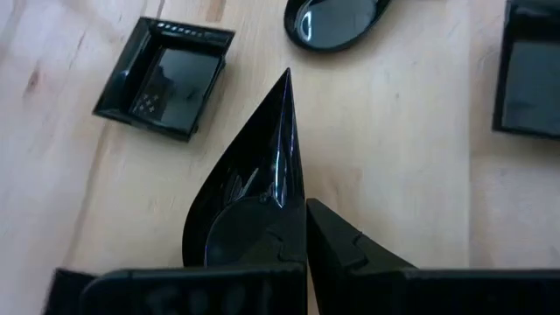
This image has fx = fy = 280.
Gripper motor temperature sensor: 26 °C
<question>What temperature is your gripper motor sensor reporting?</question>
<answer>My gripper motor sensor is reporting 26 °C.</answer>
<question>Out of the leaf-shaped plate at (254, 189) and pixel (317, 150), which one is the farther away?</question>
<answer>Pixel (317, 150).</answer>
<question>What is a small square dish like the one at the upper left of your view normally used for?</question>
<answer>Serving small portions of food</answer>
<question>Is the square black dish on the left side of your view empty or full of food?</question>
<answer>The square black dish is empty.</answer>
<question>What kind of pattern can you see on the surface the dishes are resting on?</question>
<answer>The surface has a light wood grain pattern with some knots.</answer>
